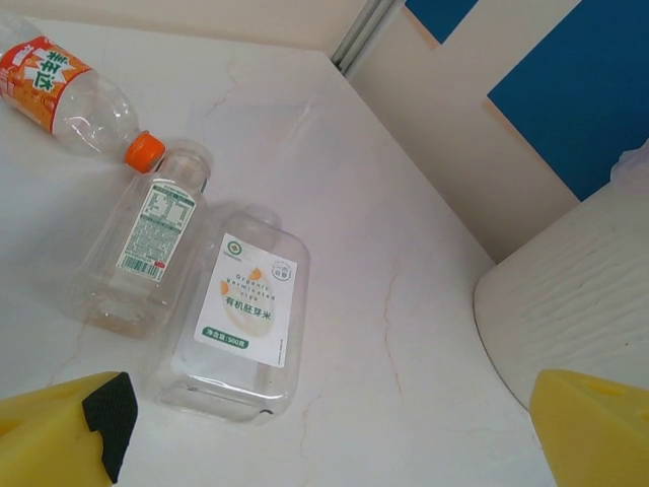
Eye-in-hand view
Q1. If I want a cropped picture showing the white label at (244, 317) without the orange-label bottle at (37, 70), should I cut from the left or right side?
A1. left

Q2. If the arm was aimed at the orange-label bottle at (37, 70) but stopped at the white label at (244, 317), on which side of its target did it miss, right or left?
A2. right

